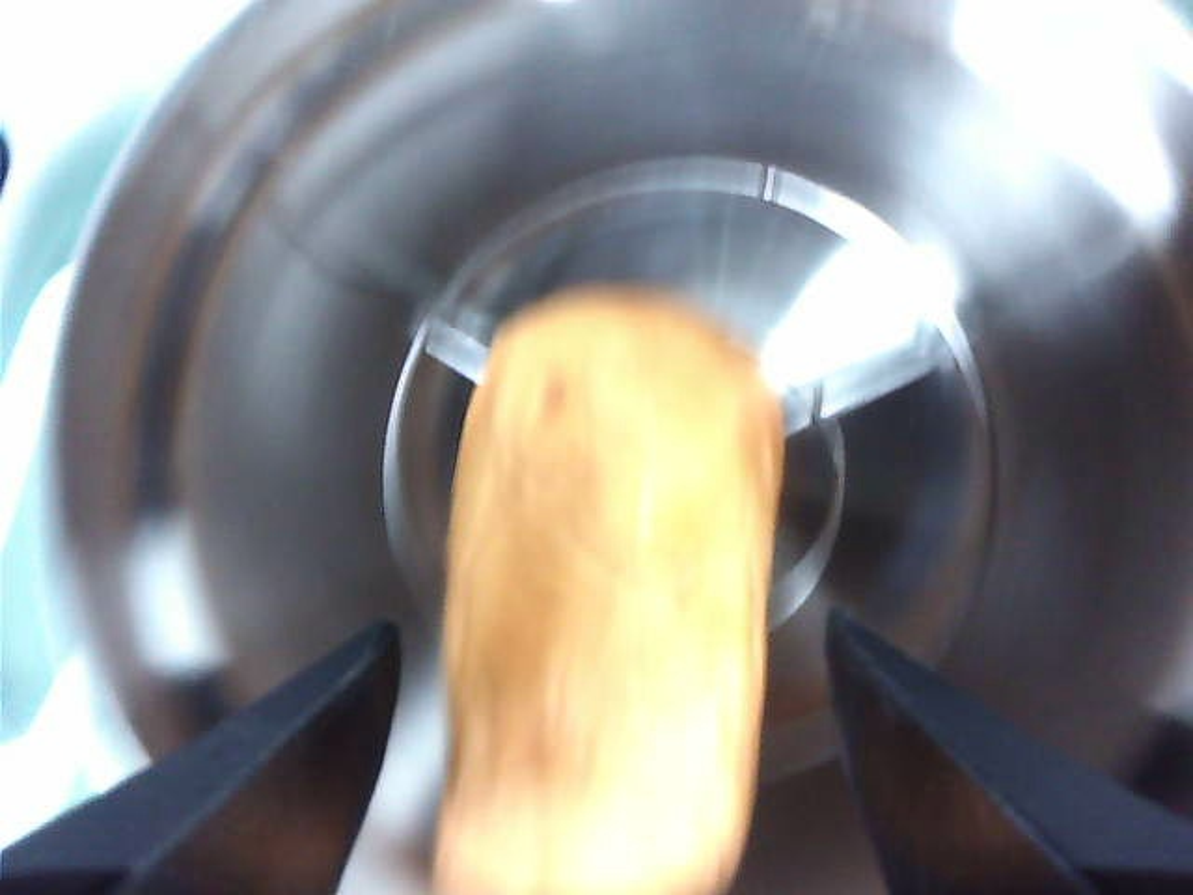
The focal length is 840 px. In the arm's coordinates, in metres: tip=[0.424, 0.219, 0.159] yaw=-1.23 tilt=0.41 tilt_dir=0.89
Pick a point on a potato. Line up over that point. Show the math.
Potato: at (616, 597)
Where the gripper would land: (618, 646)
Error right in the image ≈ 0.003 m
Error up in the image ≈ 0.011 m
Image right, in the arm's axes = (cos(yaw), sin(yaw)) = (cos(-1.23), sin(-1.23)) = (0.334, -0.942)
Image up, in the arm's axes = (-sin(yaw), cos(yaw)) = (0.942, 0.334)
Move = error right * image right + error up * image up = 0.003 * (0.334, -0.942) + 0.011 * (0.942, 0.334) = (0.011, 0.001) m
Target = tip + move = (0.424, 0.219) + (0.011, 0.001) = (0.435, 0.220) m
Distance to move = sqrt(0.011^2 + 0.001^2) = 0.011 m
Lined up to begin with (within 0.02 m)? 0.011 < 0.02, so yes
